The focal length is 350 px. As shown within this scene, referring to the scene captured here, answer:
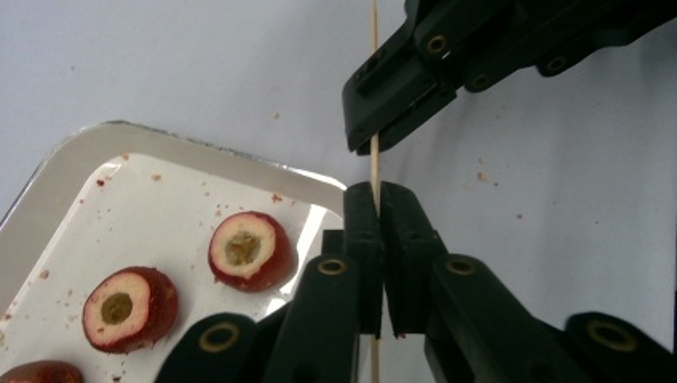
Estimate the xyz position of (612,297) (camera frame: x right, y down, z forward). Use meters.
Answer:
(0.108, 0.042, 0.136)

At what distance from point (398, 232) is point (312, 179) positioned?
6.9cm

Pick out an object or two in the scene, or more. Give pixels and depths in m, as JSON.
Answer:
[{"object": "white tray", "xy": [71, 160], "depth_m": 0.155}]

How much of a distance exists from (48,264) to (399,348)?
154 mm

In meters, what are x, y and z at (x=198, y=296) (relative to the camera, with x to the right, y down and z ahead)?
(-0.057, 0.043, 0.142)

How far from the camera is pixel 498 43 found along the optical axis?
101mm

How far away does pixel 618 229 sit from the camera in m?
0.145

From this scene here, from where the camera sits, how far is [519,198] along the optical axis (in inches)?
5.98

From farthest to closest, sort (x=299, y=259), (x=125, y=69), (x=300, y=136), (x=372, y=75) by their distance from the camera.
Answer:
(x=125, y=69), (x=300, y=136), (x=299, y=259), (x=372, y=75)

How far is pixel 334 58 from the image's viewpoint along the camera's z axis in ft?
0.604

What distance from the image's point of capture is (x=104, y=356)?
13.5 cm

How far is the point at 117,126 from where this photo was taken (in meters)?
0.154

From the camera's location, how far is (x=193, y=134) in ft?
0.566

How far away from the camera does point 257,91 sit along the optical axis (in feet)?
0.588

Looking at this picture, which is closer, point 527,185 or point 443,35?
point 443,35

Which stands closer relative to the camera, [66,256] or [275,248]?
[275,248]

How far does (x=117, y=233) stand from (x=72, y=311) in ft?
0.114

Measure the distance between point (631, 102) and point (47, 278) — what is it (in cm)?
27.7
